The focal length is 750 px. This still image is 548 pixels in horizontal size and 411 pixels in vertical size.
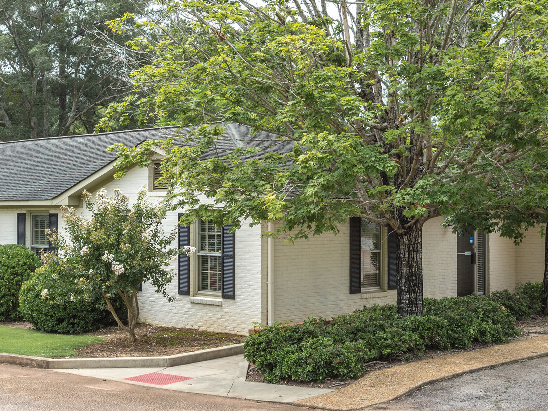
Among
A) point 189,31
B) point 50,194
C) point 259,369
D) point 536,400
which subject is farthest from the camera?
point 50,194

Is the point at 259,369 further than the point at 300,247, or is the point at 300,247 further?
the point at 300,247

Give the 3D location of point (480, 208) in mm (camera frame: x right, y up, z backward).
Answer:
(3431, -44, -12364)

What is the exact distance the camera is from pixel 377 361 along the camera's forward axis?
37.5ft

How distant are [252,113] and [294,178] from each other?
148 centimetres

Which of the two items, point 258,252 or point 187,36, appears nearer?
point 187,36

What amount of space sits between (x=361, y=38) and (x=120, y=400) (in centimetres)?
702

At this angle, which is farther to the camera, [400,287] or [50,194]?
[50,194]

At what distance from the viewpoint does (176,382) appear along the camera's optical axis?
35.3 ft

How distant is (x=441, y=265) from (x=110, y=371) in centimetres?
933

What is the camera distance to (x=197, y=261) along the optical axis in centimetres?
1523

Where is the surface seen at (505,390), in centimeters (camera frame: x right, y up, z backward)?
(303, -241, -982)

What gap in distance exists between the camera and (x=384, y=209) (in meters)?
11.4

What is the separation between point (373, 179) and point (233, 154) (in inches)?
95.9

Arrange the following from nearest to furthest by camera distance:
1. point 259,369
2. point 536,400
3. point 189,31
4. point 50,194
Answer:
point 536,400, point 259,369, point 189,31, point 50,194

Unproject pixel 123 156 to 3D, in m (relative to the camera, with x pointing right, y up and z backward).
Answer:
(-2.31, 0.76, -11.50)

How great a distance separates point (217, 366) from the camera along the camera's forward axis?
11.9m

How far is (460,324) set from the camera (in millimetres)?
12773

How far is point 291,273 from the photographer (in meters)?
14.4

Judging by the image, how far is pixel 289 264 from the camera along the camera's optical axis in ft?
47.2

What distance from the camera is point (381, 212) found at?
481 inches

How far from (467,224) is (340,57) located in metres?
4.03

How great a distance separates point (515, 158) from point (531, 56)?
200 centimetres
